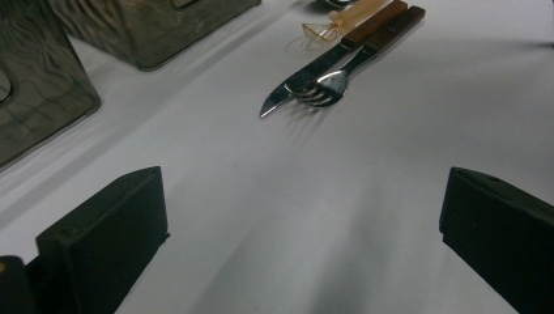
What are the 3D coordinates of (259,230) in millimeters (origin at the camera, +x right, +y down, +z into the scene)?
(-8, 35, 136)

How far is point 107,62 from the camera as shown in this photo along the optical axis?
8.23 inches

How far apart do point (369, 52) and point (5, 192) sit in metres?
0.246

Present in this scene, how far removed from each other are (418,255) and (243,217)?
0.279 ft

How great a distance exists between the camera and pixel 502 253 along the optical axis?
64 mm

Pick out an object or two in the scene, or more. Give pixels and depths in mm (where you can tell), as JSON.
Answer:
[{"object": "pale clear-ended utensil", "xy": [340, 20]}, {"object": "knife", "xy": [307, 75], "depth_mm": 205}, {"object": "fork", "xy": [336, 81], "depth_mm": 205}]

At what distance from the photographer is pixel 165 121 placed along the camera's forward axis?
17.6 cm

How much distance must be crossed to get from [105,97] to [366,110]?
17.4 cm

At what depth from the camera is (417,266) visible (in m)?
0.130

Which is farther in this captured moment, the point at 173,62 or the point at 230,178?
the point at 173,62

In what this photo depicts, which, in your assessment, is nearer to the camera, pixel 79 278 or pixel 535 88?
pixel 79 278

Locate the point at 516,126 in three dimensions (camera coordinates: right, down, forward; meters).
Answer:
(0.163, -0.021, 0.191)

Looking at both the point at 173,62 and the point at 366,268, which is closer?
the point at 366,268

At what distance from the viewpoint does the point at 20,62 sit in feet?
0.435

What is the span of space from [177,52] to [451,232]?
212 mm

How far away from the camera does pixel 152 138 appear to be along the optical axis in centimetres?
16.7

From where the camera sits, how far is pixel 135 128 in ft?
0.560

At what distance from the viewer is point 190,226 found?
0.135m
